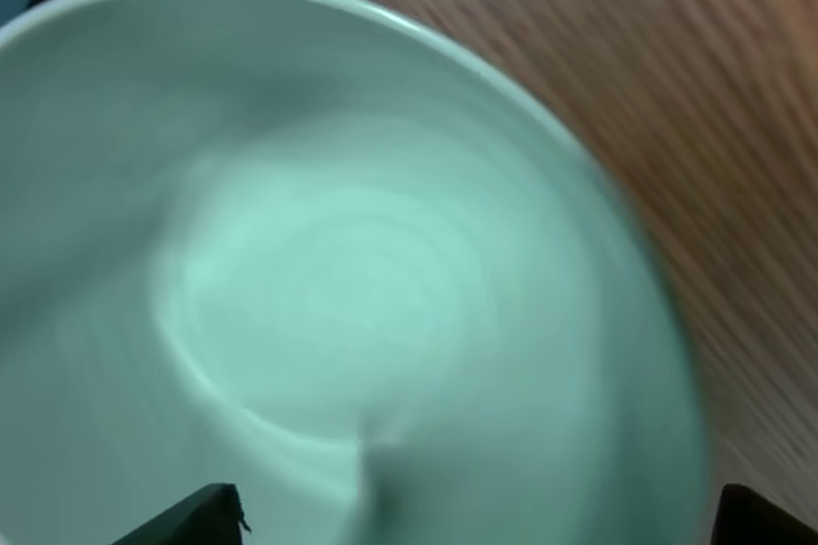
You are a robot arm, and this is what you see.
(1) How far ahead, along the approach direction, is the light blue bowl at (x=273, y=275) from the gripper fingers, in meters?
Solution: 0.049
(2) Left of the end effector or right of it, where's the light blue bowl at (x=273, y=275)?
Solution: left
